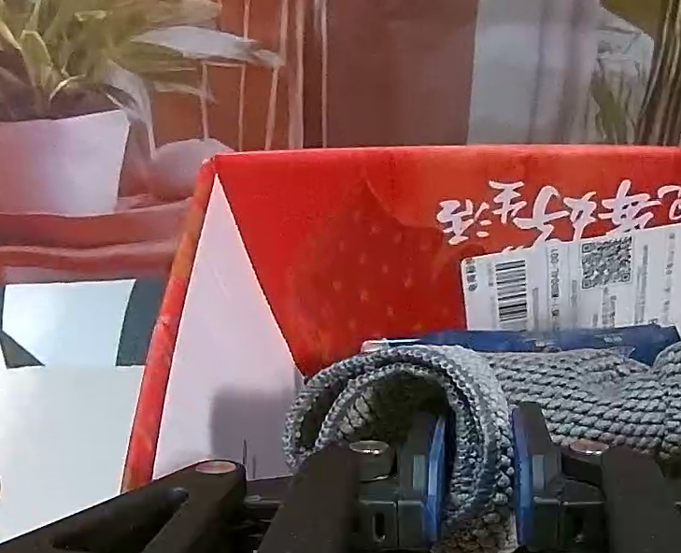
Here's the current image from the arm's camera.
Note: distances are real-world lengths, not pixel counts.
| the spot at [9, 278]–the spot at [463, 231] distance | 43 centimetres |
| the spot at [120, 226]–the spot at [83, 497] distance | 29 centimetres |
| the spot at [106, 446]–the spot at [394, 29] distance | 32 centimetres |
